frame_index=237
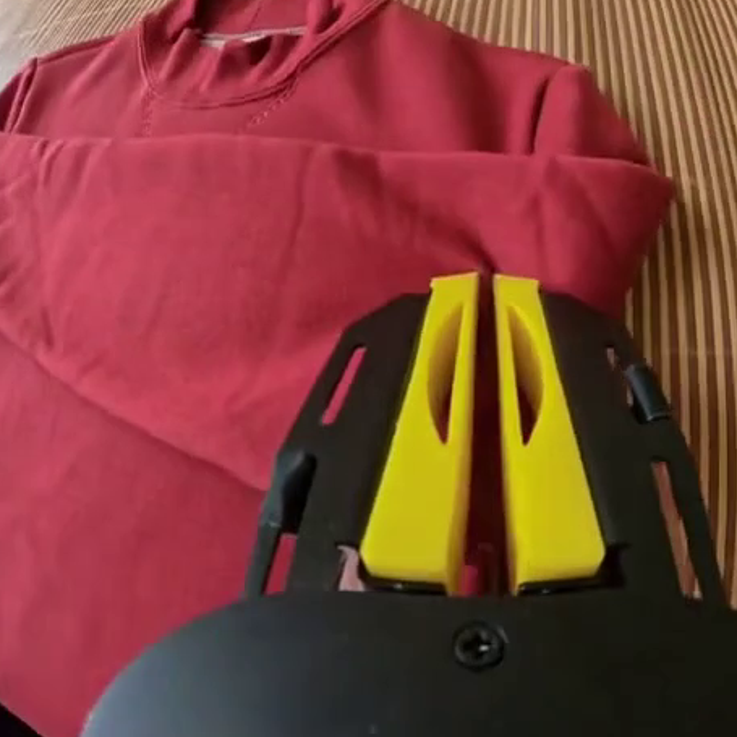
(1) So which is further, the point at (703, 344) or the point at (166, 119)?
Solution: the point at (166, 119)
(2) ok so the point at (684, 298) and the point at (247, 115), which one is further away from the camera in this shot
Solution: the point at (247, 115)
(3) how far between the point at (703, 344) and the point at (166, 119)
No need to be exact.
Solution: 339 millimeters
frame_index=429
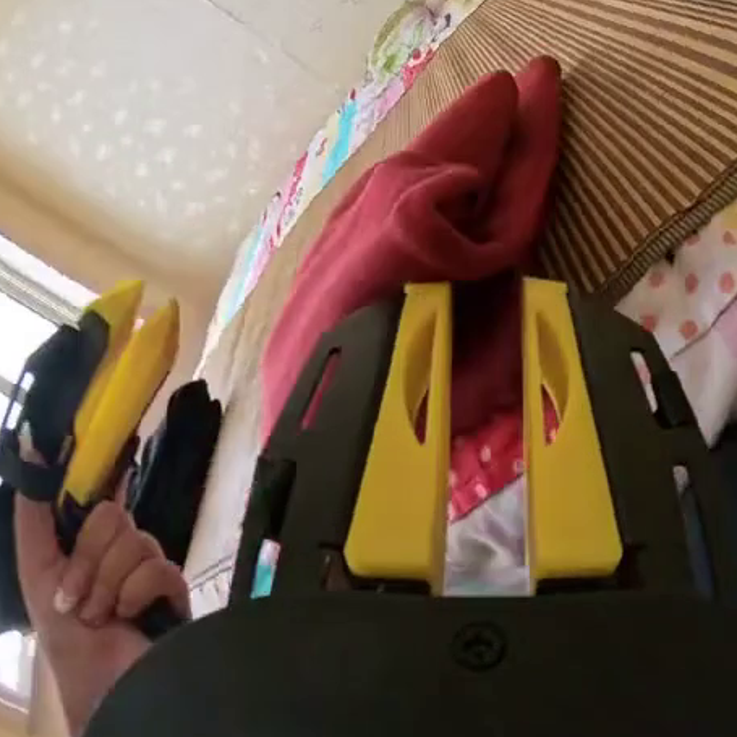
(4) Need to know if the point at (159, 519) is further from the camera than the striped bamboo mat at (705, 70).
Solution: yep
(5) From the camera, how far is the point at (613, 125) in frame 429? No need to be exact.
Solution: 283 millimeters
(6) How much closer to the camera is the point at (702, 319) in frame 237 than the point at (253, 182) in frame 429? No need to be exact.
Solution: 1905 millimeters
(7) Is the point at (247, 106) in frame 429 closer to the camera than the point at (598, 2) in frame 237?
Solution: nope
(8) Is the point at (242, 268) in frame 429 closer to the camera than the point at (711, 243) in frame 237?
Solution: nope
